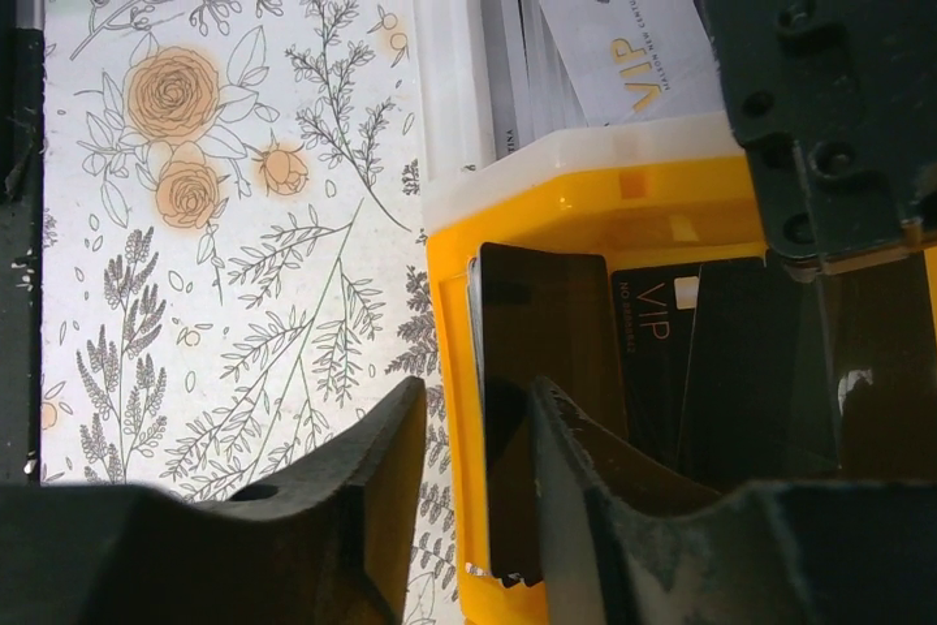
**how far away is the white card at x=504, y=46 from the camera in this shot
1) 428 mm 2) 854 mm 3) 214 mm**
3

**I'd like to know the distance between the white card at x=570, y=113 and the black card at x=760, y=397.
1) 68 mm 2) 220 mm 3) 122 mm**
3

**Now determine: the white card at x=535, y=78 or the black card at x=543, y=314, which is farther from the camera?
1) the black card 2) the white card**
2

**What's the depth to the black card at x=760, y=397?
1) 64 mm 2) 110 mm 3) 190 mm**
3

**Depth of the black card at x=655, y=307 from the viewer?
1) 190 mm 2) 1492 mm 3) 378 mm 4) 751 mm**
1

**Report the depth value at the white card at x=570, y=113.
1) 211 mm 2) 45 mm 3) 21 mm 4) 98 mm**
1

